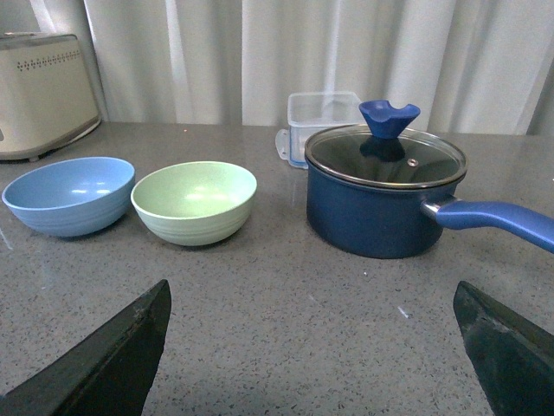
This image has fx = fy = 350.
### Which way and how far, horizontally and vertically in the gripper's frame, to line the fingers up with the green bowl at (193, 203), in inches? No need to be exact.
4 inches left / 5 inches down

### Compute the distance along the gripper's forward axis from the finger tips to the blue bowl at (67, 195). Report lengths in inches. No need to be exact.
12 inches

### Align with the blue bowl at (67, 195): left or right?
Left

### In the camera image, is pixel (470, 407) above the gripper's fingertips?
No

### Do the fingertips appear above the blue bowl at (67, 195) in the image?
No

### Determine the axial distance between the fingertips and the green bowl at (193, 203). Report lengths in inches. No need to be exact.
12 inches

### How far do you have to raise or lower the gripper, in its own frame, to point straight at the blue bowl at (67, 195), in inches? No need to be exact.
5 inches down

